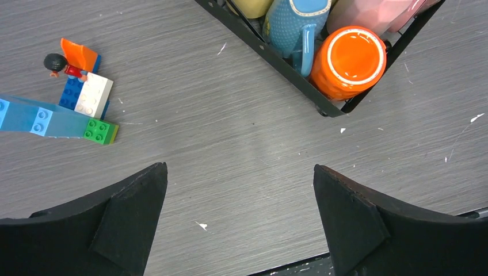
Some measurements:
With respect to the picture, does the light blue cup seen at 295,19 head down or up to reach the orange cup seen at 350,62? down
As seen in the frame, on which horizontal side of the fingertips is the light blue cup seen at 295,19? right
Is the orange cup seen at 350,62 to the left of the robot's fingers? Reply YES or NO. NO
